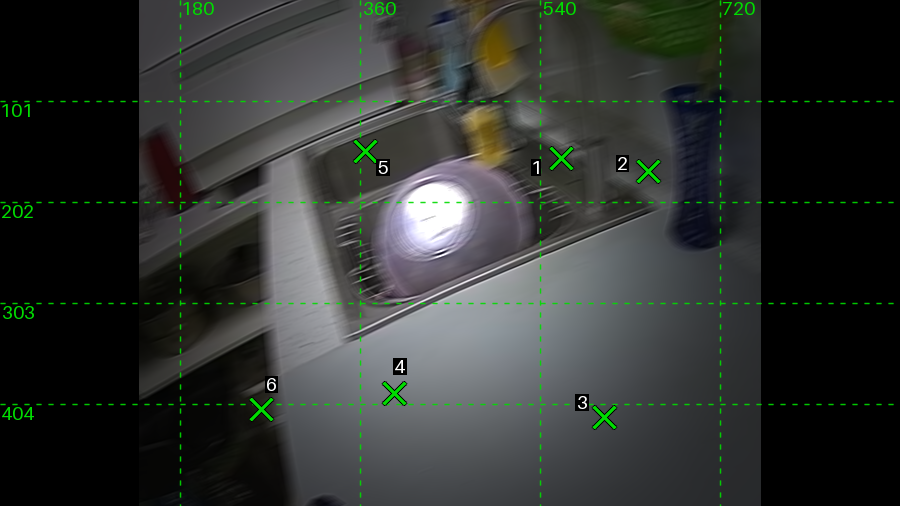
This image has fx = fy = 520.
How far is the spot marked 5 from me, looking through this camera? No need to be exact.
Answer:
119 centimeters.
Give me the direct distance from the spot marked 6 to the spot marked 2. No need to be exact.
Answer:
135 centimeters.
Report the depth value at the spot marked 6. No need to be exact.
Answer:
152 centimeters.
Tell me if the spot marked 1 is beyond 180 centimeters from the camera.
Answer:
No.
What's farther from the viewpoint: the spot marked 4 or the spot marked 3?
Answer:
The spot marked 4.
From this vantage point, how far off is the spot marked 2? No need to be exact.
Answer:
68 centimeters.
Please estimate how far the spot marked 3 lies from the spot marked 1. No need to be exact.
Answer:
50 centimeters.
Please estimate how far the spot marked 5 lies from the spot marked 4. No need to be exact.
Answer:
82 centimeters.
